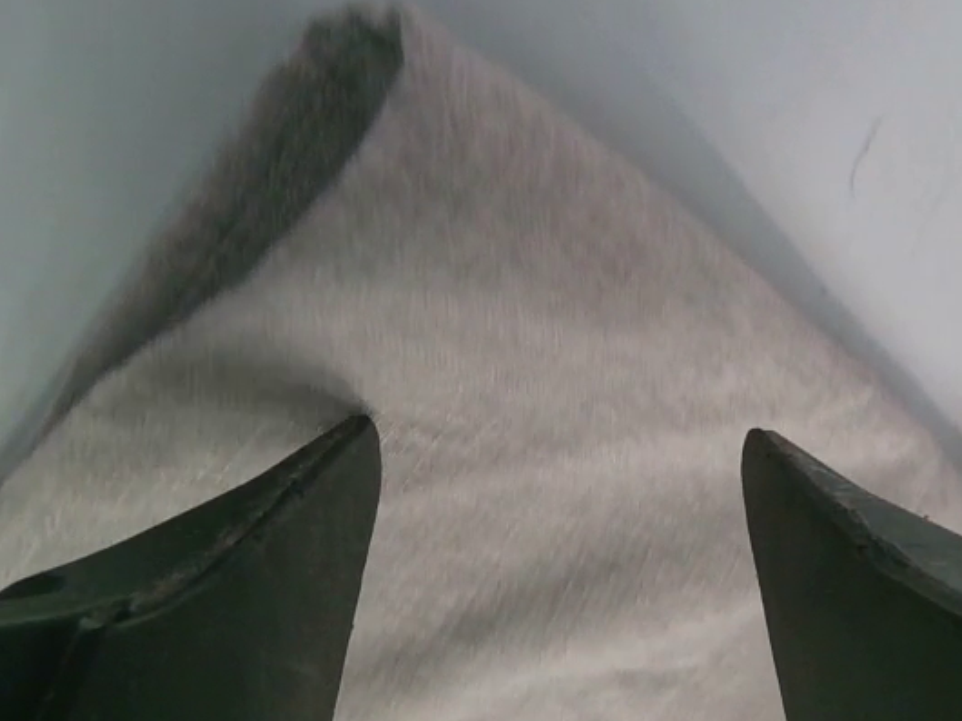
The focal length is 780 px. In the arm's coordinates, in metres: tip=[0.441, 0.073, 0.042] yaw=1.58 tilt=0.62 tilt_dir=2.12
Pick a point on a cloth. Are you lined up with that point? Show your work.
Cloth: pixel (520, 460)
Going straight down, the gripper lands at: (499, 382)
Error right in the image ≈ 0.004 m
Error up in the image ≈ -0.025 m
Image right, in the arm's axes = (cos(yaw), sin(yaw)) = (cos(1.58), sin(1.58)) = (-0.009, 1.000)
Image up, in the arm's axes = (-sin(yaw), cos(yaw)) = (-1.000, -0.009)
Move = error right × image right + error up × image up = 0.004 × (-0.009, 1.000) + (-0.025) × (-1.000, -0.009) = (0.025, 0.004) m
New position = tip + move = (0.441, 0.073) + (0.025, 0.004) = (0.466, 0.077) m
Distance to move = √(0.025² + 0.004²) = 0.025 m
Lined up (within 0.02 m)? 0.025 ≥ 0.02, so no
